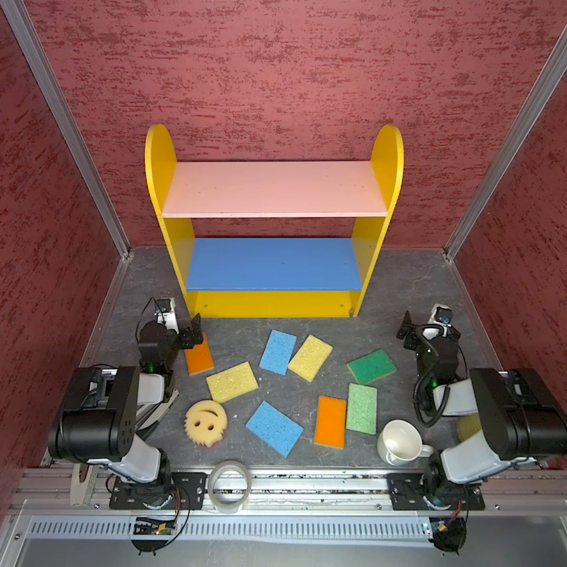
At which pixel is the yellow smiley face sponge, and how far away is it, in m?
(208, 416), 0.827 m
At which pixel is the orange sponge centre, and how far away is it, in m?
(330, 417), 0.850 m
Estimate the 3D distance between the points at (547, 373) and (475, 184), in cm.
57.9
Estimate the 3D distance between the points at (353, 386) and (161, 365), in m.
0.487
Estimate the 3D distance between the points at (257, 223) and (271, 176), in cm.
36.3
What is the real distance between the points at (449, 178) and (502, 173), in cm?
14.1
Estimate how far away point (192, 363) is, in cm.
94.3
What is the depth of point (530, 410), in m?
0.470
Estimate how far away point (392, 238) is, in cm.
124.3
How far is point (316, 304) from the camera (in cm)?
107.2
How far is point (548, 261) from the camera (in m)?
0.843
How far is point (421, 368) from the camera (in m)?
0.775
